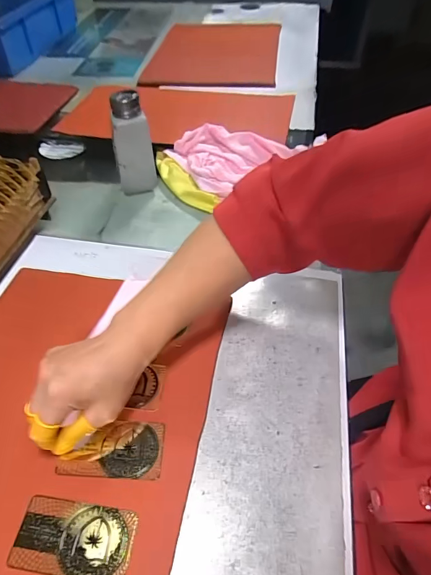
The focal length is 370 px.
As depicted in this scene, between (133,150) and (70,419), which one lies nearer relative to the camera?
(70,419)

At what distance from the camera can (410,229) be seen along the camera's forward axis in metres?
0.262

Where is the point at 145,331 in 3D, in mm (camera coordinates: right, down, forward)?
(-59, 38, 302)

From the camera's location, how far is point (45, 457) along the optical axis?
284 millimetres

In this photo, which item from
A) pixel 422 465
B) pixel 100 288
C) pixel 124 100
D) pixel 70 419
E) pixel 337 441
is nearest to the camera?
pixel 422 465

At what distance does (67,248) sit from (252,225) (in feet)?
0.934

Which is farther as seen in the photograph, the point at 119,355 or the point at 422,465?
the point at 119,355

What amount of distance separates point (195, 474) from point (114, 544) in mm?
78

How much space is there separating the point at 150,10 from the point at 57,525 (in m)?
1.393

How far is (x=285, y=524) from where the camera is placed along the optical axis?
26.5 cm

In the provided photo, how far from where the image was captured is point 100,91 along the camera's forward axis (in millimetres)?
781

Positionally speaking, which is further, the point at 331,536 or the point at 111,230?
the point at 111,230

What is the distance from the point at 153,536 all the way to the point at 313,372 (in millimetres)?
203

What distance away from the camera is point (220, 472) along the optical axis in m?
0.291

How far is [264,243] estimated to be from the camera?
1.041 ft

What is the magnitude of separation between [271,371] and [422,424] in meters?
0.158

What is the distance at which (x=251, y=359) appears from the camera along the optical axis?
370 mm

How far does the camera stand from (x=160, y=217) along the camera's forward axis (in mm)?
543

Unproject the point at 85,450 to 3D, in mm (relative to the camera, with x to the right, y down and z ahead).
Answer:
(-110, 137, 291)

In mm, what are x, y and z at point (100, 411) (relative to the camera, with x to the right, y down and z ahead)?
(-91, 98, 276)

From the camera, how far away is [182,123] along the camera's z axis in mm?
853

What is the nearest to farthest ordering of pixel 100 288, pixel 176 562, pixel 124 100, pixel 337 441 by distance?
pixel 176 562 < pixel 337 441 < pixel 100 288 < pixel 124 100

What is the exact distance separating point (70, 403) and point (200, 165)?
42.1cm
